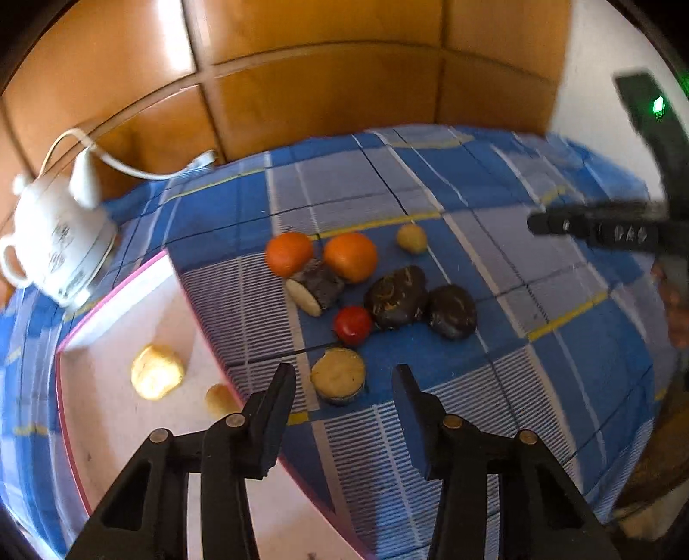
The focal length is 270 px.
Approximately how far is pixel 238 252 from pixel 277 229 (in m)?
0.05

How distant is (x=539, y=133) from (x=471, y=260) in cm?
59.6

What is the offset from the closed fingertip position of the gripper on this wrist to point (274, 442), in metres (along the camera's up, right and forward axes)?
(-0.011, -0.022, -0.056)

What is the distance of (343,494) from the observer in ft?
0.43

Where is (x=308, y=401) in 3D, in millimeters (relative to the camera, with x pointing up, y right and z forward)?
(-68, -23, 168)

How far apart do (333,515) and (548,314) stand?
0.24m

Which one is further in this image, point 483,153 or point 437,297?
point 483,153

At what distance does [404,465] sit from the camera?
0.463 ft

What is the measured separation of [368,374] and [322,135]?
0.39 meters

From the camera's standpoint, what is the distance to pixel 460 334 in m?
0.17

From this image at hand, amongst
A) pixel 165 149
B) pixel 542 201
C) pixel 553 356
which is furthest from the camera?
pixel 165 149

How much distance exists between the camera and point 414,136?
1.195ft

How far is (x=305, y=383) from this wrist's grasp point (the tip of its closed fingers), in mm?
56

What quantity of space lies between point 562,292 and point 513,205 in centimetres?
13.5

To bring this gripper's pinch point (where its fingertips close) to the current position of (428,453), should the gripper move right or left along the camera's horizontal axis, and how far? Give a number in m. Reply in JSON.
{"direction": "right", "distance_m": 0.025}

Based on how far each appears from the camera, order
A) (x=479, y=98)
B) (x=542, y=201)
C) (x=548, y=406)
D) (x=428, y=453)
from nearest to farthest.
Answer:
1. (x=428, y=453)
2. (x=548, y=406)
3. (x=542, y=201)
4. (x=479, y=98)

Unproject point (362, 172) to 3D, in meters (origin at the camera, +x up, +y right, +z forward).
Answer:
(0.162, 0.025, 0.306)

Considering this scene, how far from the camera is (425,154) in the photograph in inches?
13.06

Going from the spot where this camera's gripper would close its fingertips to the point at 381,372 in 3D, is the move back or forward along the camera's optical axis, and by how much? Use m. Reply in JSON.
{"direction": "forward", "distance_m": 0.047}

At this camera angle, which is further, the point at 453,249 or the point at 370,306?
the point at 453,249

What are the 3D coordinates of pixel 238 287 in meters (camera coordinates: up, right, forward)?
(0.012, -0.092, 0.221)

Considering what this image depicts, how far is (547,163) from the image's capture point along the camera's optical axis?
349 mm

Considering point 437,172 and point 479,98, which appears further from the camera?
point 479,98

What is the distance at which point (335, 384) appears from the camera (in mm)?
150

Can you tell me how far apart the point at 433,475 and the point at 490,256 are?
228 millimetres

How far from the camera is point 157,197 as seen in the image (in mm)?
323

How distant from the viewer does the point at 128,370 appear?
174mm
